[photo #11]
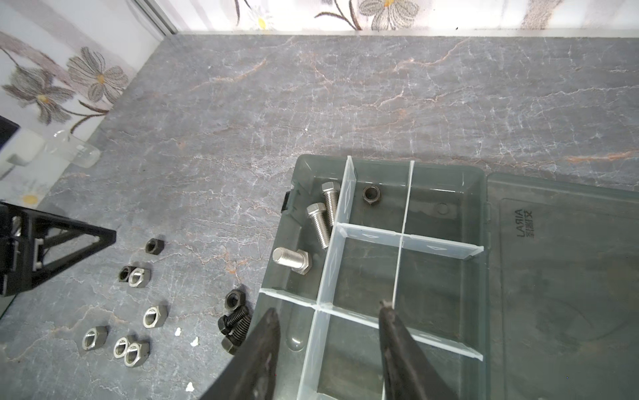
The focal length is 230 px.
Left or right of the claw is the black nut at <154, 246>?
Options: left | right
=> left
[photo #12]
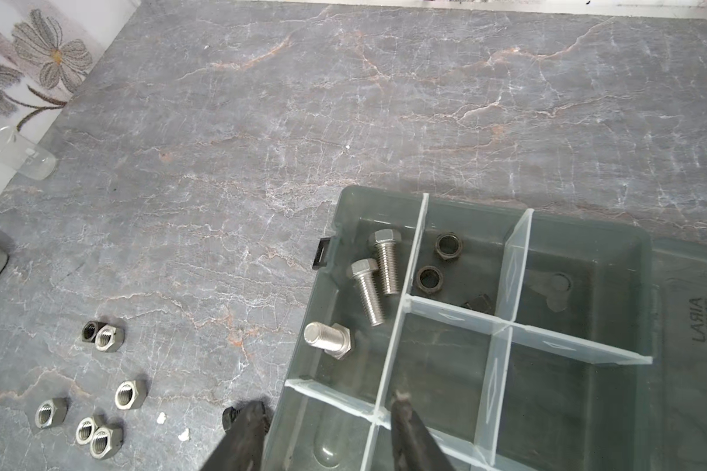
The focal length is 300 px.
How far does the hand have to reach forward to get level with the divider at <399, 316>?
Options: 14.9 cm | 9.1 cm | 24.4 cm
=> 9.1 cm
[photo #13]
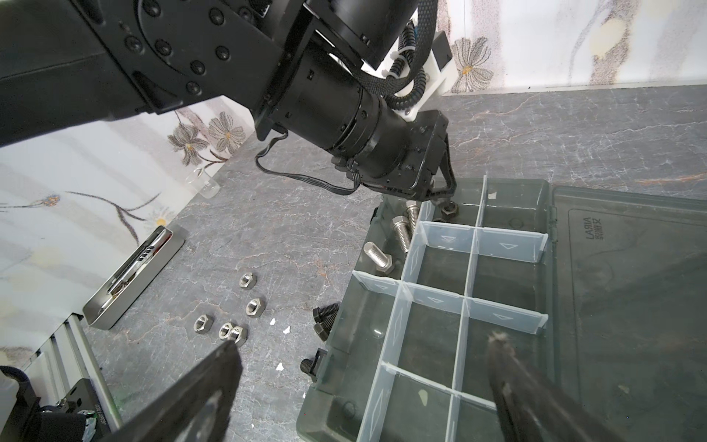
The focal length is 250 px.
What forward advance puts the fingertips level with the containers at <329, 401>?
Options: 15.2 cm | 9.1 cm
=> 9.1 cm
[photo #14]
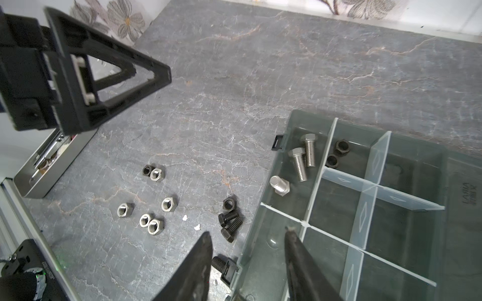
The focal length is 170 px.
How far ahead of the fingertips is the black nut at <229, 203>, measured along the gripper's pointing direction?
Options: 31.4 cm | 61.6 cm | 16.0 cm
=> 16.0 cm
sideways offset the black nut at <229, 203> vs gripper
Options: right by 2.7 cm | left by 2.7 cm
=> left by 2.7 cm
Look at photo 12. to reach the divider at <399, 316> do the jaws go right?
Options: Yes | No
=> Yes
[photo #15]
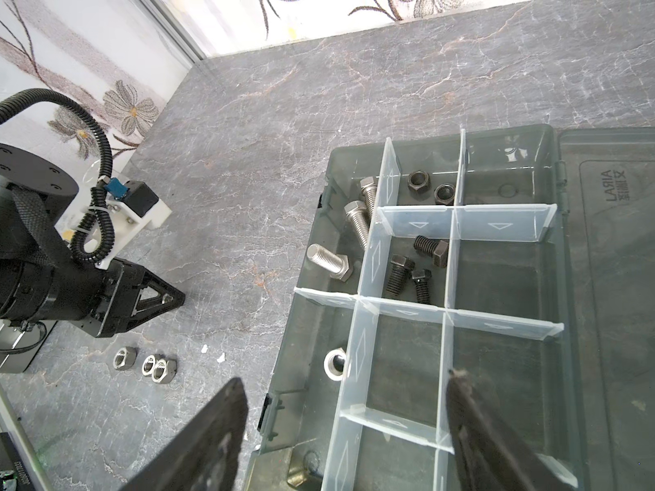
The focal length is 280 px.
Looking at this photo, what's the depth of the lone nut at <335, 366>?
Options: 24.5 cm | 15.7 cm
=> 24.5 cm
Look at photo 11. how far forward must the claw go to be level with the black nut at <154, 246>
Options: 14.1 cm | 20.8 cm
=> 20.8 cm
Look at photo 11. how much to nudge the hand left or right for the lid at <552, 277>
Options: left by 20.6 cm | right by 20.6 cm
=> right by 20.6 cm
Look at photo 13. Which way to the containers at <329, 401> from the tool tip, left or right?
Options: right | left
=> left
